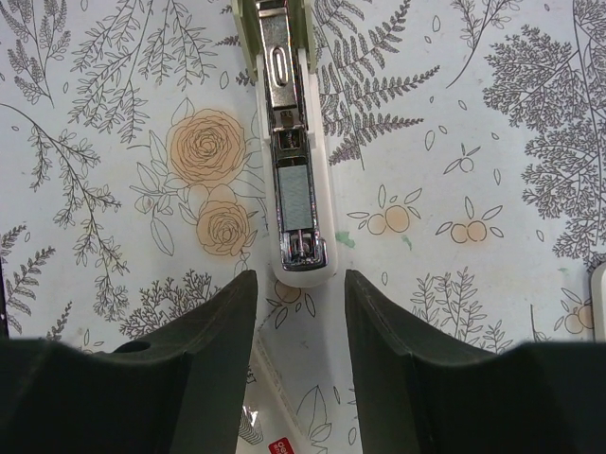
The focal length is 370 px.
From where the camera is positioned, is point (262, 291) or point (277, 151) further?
point (262, 291)

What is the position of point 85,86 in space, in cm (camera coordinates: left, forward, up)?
(11.3, 19.1, 7.5)

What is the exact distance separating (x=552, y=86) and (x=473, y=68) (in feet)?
0.123

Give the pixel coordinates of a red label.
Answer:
(281, 447)

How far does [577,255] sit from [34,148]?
0.882 feet

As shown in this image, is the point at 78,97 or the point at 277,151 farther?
the point at 78,97

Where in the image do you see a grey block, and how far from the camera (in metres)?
(295, 197), 0.153 metres

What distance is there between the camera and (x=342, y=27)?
0.608 ft

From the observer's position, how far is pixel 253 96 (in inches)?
7.26

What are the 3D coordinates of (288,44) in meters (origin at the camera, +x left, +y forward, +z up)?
(0.006, 0.142, 0.071)

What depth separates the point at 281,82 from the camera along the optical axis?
0.146m

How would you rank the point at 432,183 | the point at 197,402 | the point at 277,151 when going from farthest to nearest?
the point at 432,183
the point at 277,151
the point at 197,402

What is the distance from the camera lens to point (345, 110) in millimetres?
181

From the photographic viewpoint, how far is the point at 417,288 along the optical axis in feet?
0.557

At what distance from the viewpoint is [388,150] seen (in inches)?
6.98

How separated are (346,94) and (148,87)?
0.101 meters

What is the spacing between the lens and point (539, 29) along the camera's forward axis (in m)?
0.179

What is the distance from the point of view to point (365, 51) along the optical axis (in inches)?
7.22

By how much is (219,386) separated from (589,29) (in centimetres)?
22.5
